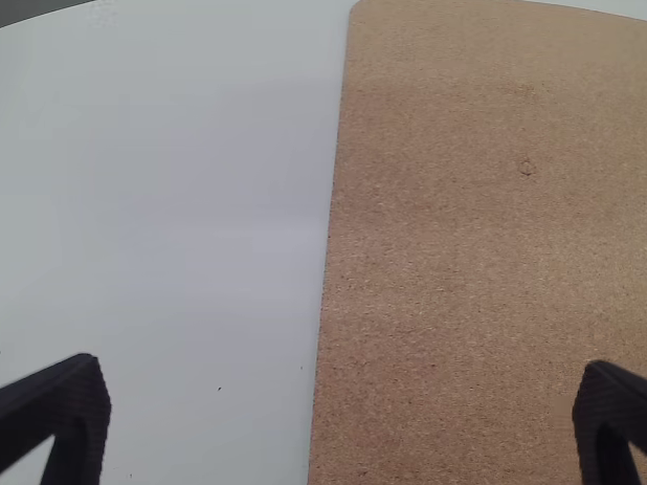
**Question:** Guess how far the spot at [321, 289] is from the lens. (Unit: millimetres)
**Answer:** 316

**Question:** Estimate how far from the lens the spot at [395, 98] is. (Unit: millimetres)
**Answer:** 379

**Question:** Work out how much farther the spot at [182, 234] lies from the camera than the spot at [410, 343] does. (Unit: millimetres)
**Answer:** 49

**Question:** The spot at [511, 234] vs the spot at [30, 424], which is nearer the lens?
**Answer:** spot at [30, 424]

**Question:** What's the z-distance of the spot at [186, 114] from the camera in millimetres?
**Answer:** 394

**Question:** how far is the spot at [410, 343] from the spot at [182, 234] in real life
(Unit: millimetres)
**Answer:** 151

